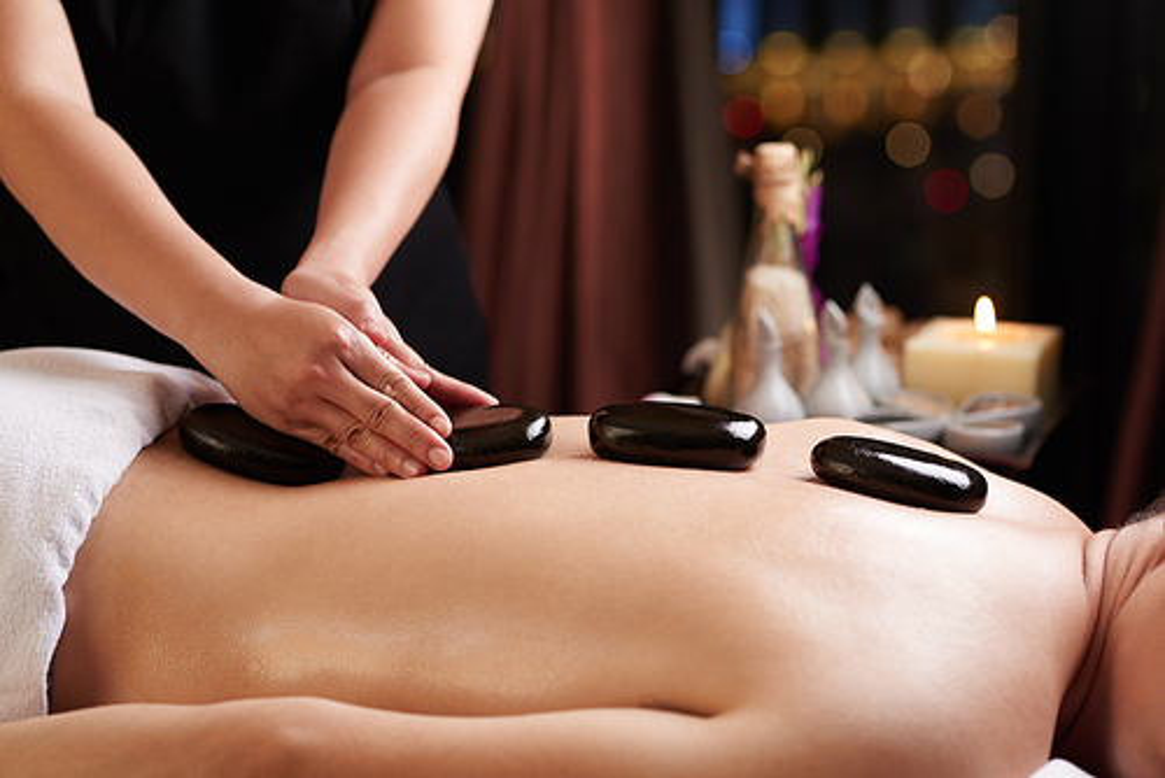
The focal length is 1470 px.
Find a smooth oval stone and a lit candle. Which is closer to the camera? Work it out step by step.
Smooth oval stone: at (676, 436), depth: about 82.5 cm
Lit candle: at (984, 357), depth: about 130.1 cm
Comparison: 82.5 < 130.1
Closer to the camera: smooth oval stone
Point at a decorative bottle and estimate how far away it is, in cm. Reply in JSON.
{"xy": [774, 273], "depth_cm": 126.0}
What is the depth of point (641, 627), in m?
0.723
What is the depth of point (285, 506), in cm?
82.2
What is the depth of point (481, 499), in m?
0.805
